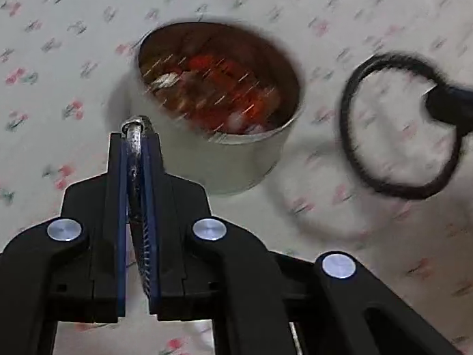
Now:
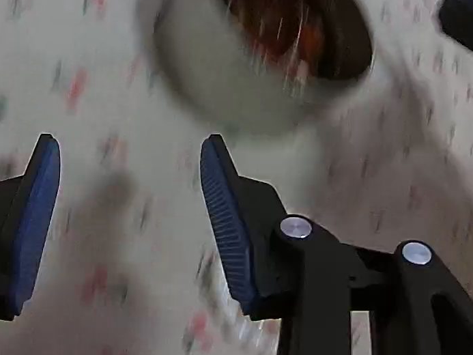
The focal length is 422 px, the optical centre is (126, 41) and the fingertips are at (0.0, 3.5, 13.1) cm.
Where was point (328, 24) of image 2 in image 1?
[280, 85]
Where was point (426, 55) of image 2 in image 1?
[390, 84]
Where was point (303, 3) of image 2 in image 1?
[250, 74]
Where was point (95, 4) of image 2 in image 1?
[74, 113]
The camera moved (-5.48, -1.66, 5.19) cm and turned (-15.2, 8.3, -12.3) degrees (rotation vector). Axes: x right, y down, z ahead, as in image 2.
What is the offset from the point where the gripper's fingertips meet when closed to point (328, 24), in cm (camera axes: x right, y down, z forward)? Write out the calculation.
Match in image 1: (280, 85)
Lens distortion: too large to triangulate
Depth ≈ 20.9 cm
Right of the camera ≈ 10.9 cm
Down from the camera ≈ -0.9 cm
Offset = (right, down, depth) − fingertips = (10.9, -0.9, 20.9) − (0.0, 3.5, 13.1) = (10.9, -4.4, 7.8) cm
Between the fingers? no
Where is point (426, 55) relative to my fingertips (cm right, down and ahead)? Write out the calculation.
Match in image 1: (390, 84)
Lens distortion: too large to triangulate
Depth ≈ 24.5 cm
Right of the camera ≈ 21.5 cm
Down from the camera ≈ 1.0 cm
Offset = (right, down, depth) − fingertips = (21.5, 1.0, 24.5) − (0.0, 3.5, 13.1) = (21.5, -2.5, 11.4) cm
Between the fingers? no
